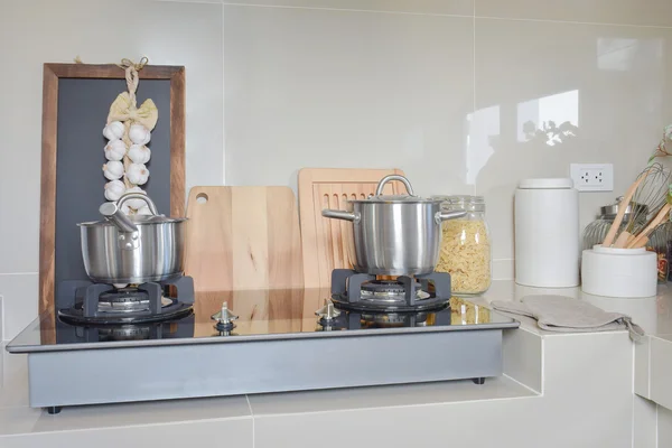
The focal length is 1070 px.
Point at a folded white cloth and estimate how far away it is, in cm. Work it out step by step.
Location: (569, 315)
Edges: (491, 302), (643, 330)
Apparent size = √((643 − 491)² + (330 − 302)²) = 155 px
Physical size ≈ 28.5 cm
Distance from the camera = focal length × physical size / apparent size = 1070 × 28.5 / 155 = 196.7 cm
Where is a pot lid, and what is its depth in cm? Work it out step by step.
Location: (130, 220)
Edges: (78, 224), (184, 217)
Apparent size = √((184 − 78)² + (224 − 217)²) = 106 px
Physical size ≈ 18.3 cm
Distance from the camera = focal length × physical size / apparent size = 1070 × 18.3 / 106 = 184.7 cm
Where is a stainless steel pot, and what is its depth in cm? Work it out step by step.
Location: (394, 231)
Edges: (323, 215), (464, 215)
Apparent size = 464 − 323 = 141 px
Physical size ≈ 26.4 cm
Distance from the camera = focal length × physical size / apparent size = 1070 × 26.4 / 141 = 200.3 cm
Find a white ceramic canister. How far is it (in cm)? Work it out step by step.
Location: (547, 233)
Edges: (546, 179), (548, 287)
Apparent size = √((548 − 546)² + (287 − 179)²) = 108 px
Physical size ≈ 24.1 cm
Distance from the camera = focal length × physical size / apparent size = 1070 × 24.1 / 108 = 238.8 cm
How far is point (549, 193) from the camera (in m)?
2.377
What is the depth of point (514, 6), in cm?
250.9
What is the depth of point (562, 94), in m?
2.544
